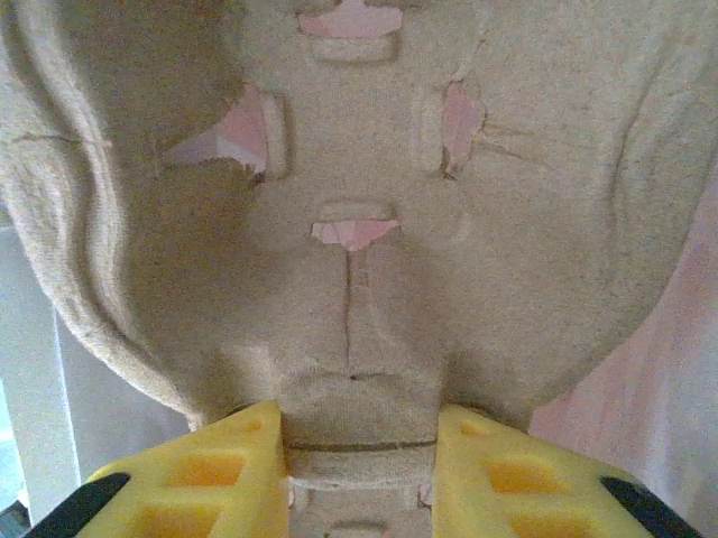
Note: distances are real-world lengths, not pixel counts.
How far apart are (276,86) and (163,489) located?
7.4cm

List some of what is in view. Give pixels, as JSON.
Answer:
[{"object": "pulp carrier", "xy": [359, 224]}]

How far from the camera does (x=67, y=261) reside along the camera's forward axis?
0.231 feet

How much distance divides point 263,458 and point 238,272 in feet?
0.140

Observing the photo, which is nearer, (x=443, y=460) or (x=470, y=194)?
(x=443, y=460)

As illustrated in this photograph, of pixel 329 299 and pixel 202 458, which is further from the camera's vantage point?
pixel 329 299

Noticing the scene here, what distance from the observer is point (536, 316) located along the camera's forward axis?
0.286ft

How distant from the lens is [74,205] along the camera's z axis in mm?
68

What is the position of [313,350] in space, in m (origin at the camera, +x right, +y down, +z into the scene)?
(-0.008, 0.015, 0.084)

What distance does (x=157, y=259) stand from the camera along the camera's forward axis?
0.081 metres

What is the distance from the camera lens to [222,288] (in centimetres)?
9.4

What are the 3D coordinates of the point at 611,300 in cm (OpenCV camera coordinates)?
(4.7, 0.6, 8.0)

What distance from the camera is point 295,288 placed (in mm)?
97

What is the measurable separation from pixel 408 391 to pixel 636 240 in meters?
0.049

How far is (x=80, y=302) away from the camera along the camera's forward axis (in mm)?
73

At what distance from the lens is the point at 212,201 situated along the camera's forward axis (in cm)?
8.9

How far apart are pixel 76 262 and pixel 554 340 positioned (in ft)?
0.286
